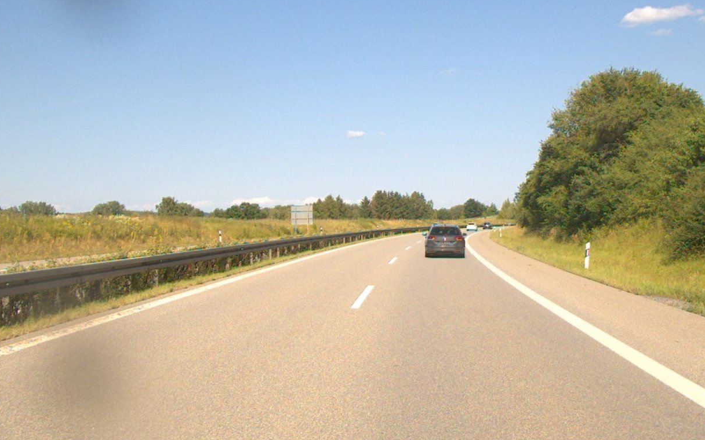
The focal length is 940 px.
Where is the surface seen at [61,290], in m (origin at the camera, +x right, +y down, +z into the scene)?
(-4.85, 1.12, 16.09)

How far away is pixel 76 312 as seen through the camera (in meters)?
15.2

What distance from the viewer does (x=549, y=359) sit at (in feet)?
34.1

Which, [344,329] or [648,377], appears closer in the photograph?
[648,377]

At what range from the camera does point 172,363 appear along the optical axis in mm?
10052

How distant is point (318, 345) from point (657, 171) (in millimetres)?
34389

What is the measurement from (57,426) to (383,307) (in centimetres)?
1002

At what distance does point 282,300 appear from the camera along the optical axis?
18.2m

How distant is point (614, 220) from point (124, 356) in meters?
41.2

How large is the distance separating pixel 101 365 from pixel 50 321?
4.45 m

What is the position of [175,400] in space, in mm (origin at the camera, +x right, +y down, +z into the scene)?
(-1491, 1463, 8071)

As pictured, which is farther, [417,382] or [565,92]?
[565,92]

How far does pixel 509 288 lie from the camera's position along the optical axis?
72.0 ft

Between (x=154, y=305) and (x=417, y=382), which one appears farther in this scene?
(x=154, y=305)

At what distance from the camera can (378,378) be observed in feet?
29.9

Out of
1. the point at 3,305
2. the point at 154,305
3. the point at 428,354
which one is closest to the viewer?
the point at 428,354

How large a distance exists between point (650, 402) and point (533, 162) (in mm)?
72132

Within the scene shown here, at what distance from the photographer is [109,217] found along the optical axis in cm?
7723

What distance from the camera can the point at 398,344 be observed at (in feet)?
38.5

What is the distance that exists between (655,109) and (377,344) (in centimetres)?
4756

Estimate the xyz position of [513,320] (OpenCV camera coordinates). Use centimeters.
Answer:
(255, 151, 1460)

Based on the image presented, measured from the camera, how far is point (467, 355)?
10.7 metres

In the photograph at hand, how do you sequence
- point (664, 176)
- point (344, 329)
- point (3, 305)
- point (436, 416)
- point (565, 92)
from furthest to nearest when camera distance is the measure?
point (565, 92) → point (664, 176) → point (3, 305) → point (344, 329) → point (436, 416)
